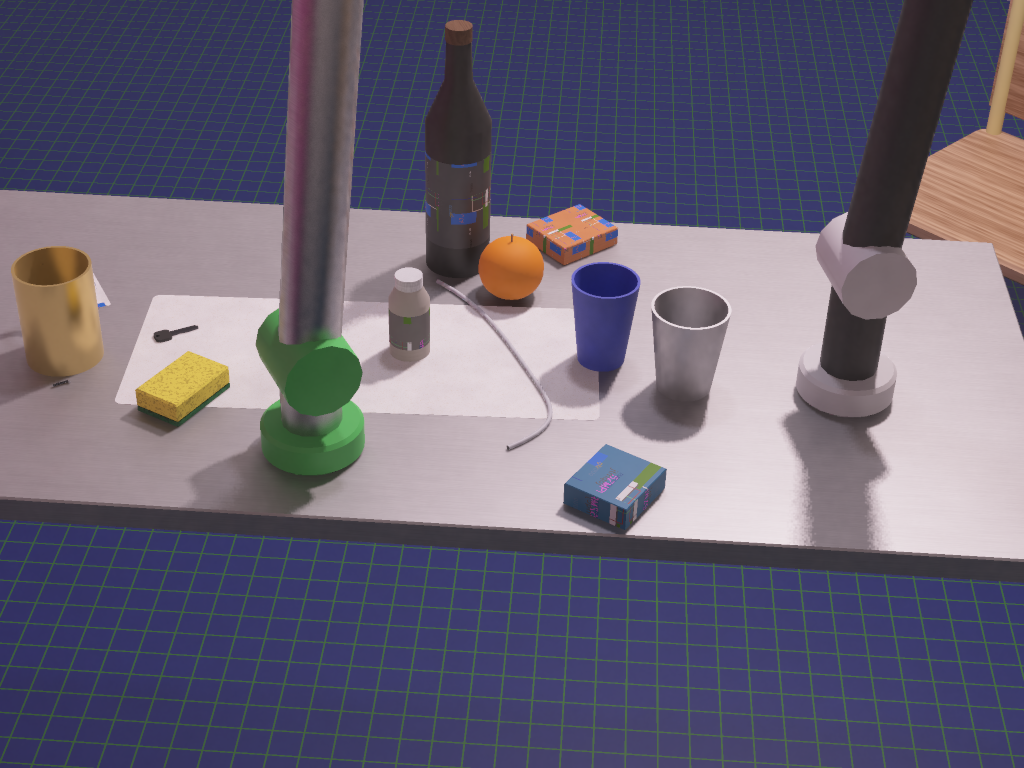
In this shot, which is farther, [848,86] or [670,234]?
[848,86]

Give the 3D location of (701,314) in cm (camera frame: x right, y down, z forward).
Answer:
(20.3, -7.4, 179.2)

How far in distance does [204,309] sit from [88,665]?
0.93m

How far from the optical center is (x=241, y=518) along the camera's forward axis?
162.3 cm

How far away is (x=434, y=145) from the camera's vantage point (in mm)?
1887

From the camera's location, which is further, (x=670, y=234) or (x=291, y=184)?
(x=670, y=234)

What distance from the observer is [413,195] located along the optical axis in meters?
3.85

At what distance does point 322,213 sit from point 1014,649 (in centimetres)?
162.6

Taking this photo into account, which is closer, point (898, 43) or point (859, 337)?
point (898, 43)

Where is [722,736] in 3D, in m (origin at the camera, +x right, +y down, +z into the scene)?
(0.316, 0.530, 2.520)

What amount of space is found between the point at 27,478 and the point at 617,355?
627 mm

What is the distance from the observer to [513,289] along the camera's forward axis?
1.91 meters

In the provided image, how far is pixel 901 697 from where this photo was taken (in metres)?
2.60

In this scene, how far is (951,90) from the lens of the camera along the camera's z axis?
437.5cm

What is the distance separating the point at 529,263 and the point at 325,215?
41.9 cm

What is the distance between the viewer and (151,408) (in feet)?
5.69

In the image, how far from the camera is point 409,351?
1825 millimetres
